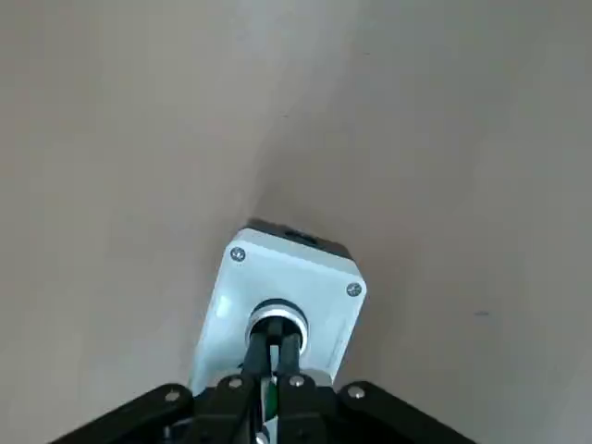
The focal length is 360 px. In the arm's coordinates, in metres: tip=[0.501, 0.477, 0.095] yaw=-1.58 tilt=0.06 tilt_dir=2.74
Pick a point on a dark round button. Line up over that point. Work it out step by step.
Dark round button: at (276, 321)
Spot straight below the gripper: (287, 284)
Gap right in the picture ≈ -0.001 m
Gap up in the picture ≈ 0.011 m (measured parallel to the ground, though from here the point appears below the landing spot)
Picture right, in the arm's axes = (cos(yaw), sin(yaw)) = (cos(-1.58), sin(-1.58)) = (-0.009, -1.000)
Picture up, in the arm's axes = (-sin(yaw), cos(yaw)) = (1.000, -0.009)
Move = gap right × picture right + gap up × picture up = -0.001 × (-0.009, -1.000) + 0.011 × (1.000, -0.009) = (0.011, 0.001) m
Target = tip + move = (0.501, 0.477) + (0.011, 0.001) = (0.512, 0.478) m
Distance to move = √(0.011² + 0.001²) = 0.011 m
Lined up before moving (within 0.02 m)? 0.011 < 0.02, so yes
